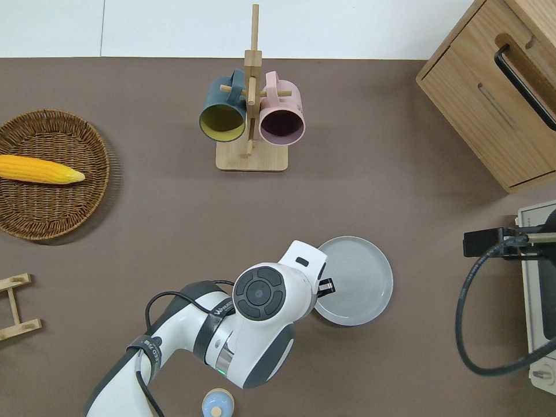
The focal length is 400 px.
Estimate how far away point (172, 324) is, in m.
0.55
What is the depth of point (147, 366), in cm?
49.3
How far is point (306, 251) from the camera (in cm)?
65.8
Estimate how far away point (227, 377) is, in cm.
54.9
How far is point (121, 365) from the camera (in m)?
0.48
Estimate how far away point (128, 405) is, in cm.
42.8
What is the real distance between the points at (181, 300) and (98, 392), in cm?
15.9
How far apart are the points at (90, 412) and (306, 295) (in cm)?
31.6
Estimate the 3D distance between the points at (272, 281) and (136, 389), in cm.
19.9
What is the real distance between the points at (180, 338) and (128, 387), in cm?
11.8
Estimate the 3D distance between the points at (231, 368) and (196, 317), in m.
0.08
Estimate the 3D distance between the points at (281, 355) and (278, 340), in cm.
2.3
